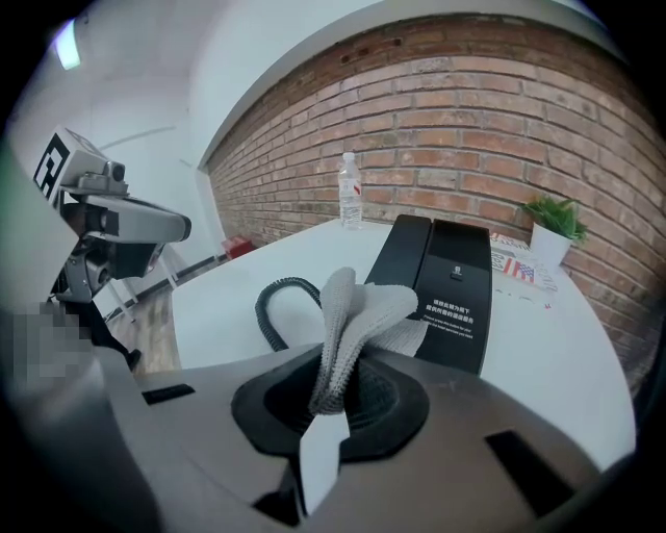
Depth check: which is nearer the camera, the spot at pixel (312,289) or the phone at (443,287)? -> The phone at (443,287).
Could you check if the spot at pixel (445,211) is closer to the camera than 0.3 m? Write 1 for yes and 0 for no. -> 0
Determine whether the spot at pixel (321,337) or the cloth at (355,312) is closer to the camera. -> The cloth at (355,312).
How far is it from the phone at (443,287) over to the cloth at (355,312) in m? -> About 0.088 m.
camera to the spot at pixel (275,207) distance pls
(in m) -> About 0.922 m.
How far from the camera would you say the spot at pixel (284,214) is in m? -> About 0.891 m.
For this image, determine the depth of the spot at pixel (351,242). (in m) -> About 0.407 m.
Give me the range from the camera to the spot at pixel (410,153). (in m) -> About 0.380 m.
